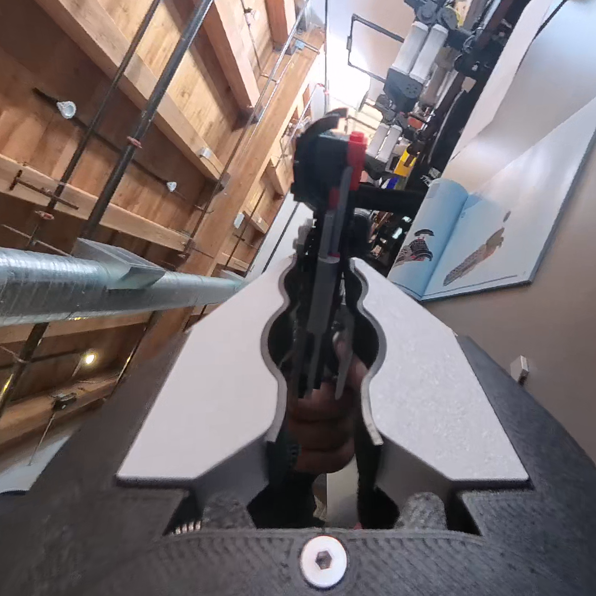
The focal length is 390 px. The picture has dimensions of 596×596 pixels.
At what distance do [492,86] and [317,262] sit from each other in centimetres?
62.4

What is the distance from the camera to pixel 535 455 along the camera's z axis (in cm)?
6.6

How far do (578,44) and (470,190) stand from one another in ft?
0.493

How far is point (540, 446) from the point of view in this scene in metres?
0.067

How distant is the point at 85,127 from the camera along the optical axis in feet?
11.556

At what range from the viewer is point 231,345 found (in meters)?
0.092

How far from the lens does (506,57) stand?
23.33 inches

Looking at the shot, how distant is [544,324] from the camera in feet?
0.560

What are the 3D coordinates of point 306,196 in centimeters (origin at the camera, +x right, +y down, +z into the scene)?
(0.3, -3.5, 13.2)

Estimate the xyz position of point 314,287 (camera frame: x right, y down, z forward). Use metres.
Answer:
(0.006, -0.004, 0.140)

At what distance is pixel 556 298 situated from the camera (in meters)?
0.171

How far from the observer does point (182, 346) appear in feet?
0.303

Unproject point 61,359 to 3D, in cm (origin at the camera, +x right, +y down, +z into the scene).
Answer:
(-283.4, 73.5, 497.2)

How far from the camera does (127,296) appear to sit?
363.2cm

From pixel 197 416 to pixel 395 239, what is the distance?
3.467 m
